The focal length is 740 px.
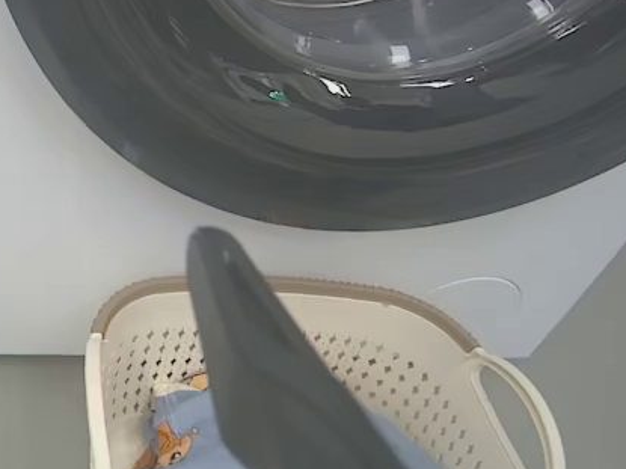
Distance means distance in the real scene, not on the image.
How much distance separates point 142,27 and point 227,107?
73mm

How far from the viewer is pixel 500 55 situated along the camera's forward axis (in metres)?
0.504

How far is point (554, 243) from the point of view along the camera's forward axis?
0.664 m

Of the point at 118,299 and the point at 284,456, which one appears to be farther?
the point at 118,299

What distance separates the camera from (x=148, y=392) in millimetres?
587

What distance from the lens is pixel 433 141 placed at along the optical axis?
1.627 ft

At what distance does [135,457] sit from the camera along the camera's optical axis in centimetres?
56.2

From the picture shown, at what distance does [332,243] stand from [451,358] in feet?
0.368

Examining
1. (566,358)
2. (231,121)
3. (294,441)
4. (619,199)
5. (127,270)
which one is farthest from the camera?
(566,358)

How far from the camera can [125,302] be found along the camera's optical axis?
1.695 ft

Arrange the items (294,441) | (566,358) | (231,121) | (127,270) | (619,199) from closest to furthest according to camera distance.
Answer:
(294,441), (231,121), (127,270), (619,199), (566,358)

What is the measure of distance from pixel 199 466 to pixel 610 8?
36.9cm

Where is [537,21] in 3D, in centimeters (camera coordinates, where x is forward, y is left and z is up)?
(50.1, -13.1, 12.9)

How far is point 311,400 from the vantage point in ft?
0.277

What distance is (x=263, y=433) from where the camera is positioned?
8.8 cm

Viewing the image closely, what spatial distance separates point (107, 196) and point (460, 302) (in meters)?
0.322

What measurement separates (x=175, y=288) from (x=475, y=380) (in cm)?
21.1

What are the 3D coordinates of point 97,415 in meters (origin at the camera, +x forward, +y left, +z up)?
(0.429, 0.118, -0.104)

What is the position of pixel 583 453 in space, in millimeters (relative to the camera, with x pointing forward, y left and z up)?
(746, -209, -175)

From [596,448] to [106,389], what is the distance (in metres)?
0.430

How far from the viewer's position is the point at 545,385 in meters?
0.787

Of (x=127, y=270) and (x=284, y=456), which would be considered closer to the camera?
(x=284, y=456)

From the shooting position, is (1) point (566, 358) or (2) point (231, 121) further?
(1) point (566, 358)
